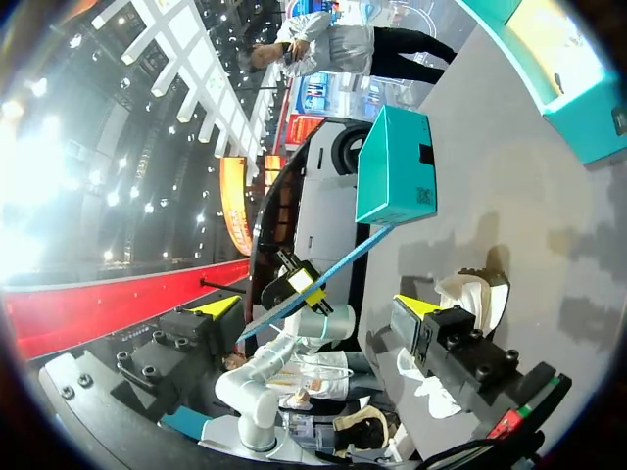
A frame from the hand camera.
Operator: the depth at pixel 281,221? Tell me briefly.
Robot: 2.8m or so.
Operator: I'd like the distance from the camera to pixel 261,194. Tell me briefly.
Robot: 6.2m.
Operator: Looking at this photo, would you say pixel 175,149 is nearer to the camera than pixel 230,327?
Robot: no
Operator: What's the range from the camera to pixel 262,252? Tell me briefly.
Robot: Roughly 2.8m from the viewpoint.
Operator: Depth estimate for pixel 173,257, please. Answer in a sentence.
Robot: The depth is 4.8m.
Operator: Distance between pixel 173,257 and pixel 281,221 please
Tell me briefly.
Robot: approx 4.2m
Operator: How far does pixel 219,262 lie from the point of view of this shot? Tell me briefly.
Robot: Maybe 6.4m.
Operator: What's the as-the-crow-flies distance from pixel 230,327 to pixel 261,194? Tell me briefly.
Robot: Roughly 6.4m in a straight line.
